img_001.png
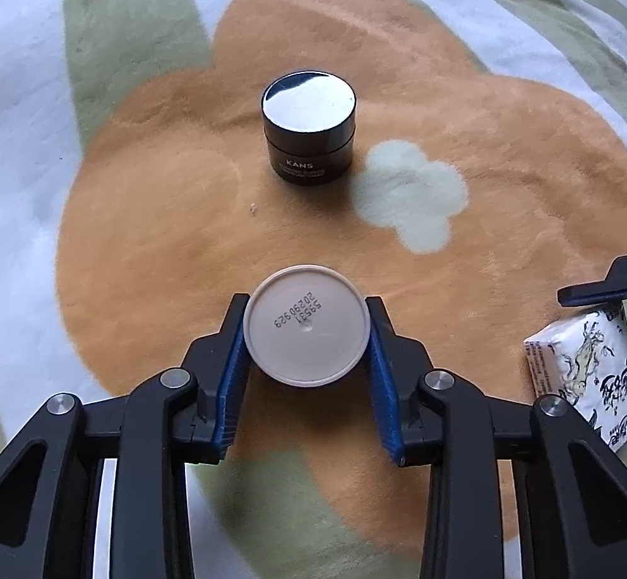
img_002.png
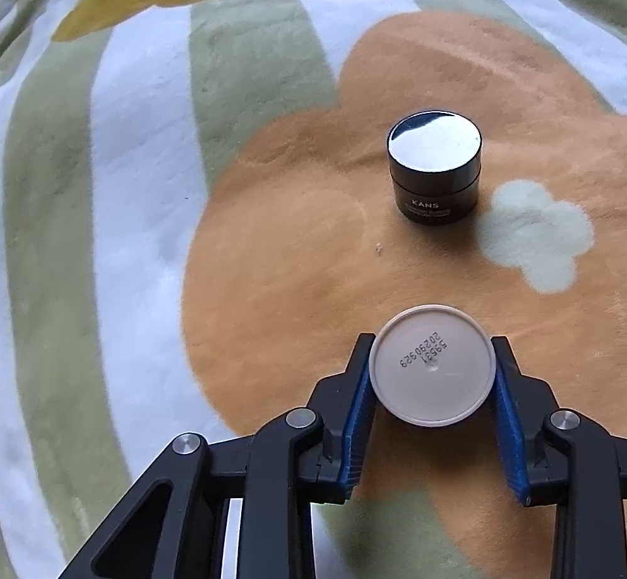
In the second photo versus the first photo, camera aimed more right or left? left
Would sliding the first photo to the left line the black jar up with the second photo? no
